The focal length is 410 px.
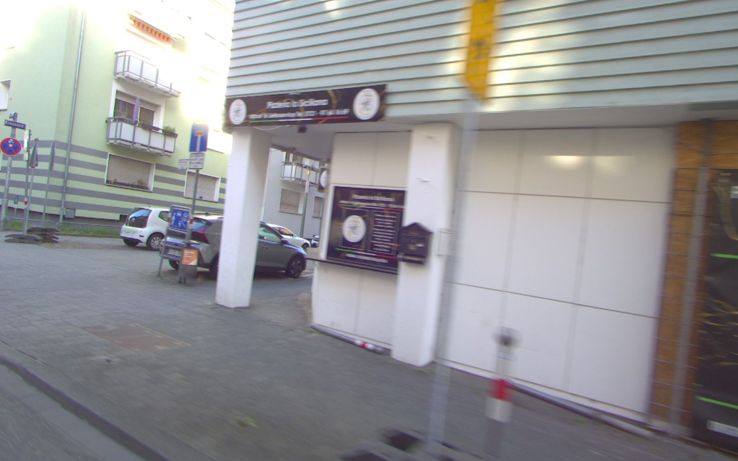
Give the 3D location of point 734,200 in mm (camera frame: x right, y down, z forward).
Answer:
(3332, -266, 3648)

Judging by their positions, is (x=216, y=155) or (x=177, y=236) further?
(x=216, y=155)

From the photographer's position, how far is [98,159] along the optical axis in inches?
707

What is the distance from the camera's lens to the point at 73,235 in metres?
15.8

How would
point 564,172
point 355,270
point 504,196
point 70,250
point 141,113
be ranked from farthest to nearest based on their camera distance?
1. point 141,113
2. point 70,250
3. point 355,270
4. point 504,196
5. point 564,172

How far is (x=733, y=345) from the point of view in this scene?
3551mm

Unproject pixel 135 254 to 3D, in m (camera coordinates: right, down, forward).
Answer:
(-7.40, 0.72, 13.18)

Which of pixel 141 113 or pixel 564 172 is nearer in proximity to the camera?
pixel 564 172

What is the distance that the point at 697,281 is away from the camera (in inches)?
148

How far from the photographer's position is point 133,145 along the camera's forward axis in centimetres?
1804

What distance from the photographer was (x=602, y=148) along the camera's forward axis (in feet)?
14.8

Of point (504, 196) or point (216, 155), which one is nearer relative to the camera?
point (504, 196)

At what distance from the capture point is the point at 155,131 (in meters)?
18.7

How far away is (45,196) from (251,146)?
14677mm

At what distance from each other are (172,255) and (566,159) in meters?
8.48

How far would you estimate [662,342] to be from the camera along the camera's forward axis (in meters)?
3.98

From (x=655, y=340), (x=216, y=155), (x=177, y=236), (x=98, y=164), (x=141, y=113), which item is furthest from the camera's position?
(x=216, y=155)

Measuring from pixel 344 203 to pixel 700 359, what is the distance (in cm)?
456

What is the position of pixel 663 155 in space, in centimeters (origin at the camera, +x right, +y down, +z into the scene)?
(308, -76, 421)

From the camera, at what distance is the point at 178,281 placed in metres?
8.98

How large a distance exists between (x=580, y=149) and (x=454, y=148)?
56.7 inches

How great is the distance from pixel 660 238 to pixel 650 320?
83 centimetres

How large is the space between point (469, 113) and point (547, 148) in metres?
3.29
